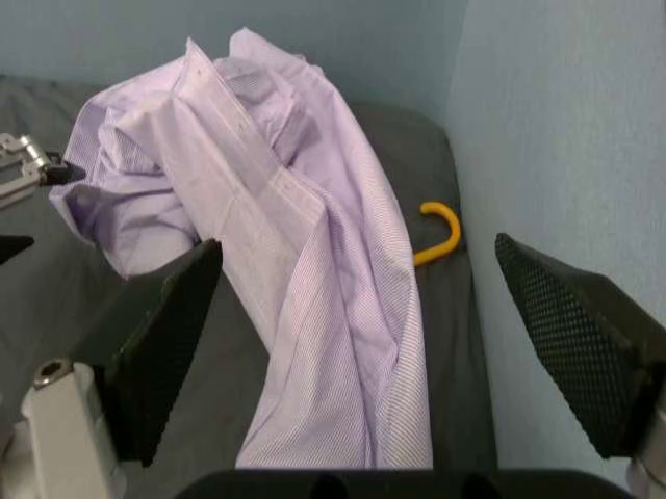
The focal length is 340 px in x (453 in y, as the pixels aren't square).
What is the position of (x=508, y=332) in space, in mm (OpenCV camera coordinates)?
(165, 56, 310)

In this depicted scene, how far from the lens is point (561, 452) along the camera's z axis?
23.2 centimetres

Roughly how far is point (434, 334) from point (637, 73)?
0.227 m

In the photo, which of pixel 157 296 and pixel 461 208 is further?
pixel 461 208

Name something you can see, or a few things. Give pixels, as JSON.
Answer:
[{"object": "orange hanger hook", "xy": [455, 231]}]

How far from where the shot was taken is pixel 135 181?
36.1cm

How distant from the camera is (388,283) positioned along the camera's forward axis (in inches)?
11.97

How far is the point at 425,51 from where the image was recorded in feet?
1.734

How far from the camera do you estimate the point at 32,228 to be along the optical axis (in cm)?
45.4

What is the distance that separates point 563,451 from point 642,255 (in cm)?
10.9

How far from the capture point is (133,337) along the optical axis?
0.244 ft

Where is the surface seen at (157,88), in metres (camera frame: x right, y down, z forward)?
(-0.218, -0.155, 0.427)

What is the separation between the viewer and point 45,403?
0.062 m

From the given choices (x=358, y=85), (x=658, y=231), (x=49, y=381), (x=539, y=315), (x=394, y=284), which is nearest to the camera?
(x=49, y=381)

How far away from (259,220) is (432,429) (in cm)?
22.1

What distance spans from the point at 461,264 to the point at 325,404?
22.2cm

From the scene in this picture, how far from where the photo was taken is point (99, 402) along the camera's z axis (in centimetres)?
6.7

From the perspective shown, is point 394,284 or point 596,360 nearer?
point 596,360
